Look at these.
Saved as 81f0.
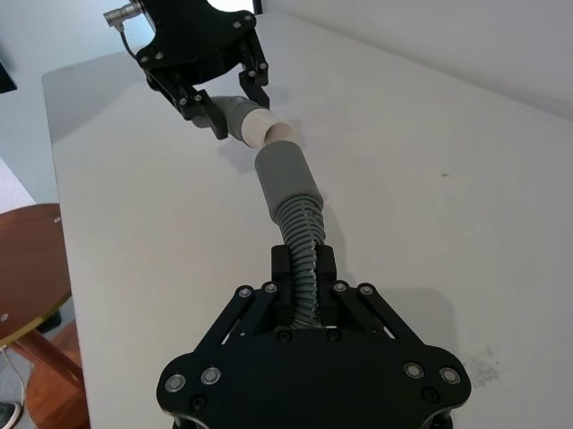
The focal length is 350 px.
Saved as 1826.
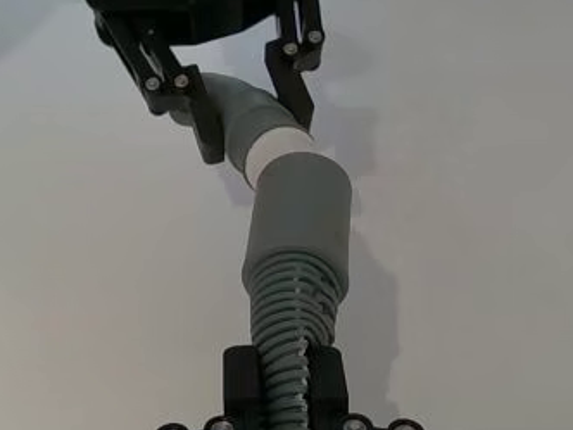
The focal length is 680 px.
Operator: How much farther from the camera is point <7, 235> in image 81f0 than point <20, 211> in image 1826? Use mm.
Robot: 587
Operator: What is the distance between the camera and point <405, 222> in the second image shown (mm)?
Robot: 331
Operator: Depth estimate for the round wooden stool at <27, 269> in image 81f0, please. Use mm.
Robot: 856
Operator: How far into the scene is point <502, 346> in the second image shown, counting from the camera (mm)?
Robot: 275
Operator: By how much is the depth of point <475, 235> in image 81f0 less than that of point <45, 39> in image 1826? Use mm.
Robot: 227
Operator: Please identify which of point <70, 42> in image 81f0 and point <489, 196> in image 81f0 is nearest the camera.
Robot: point <489, 196> in image 81f0
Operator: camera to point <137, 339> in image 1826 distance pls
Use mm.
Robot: 283
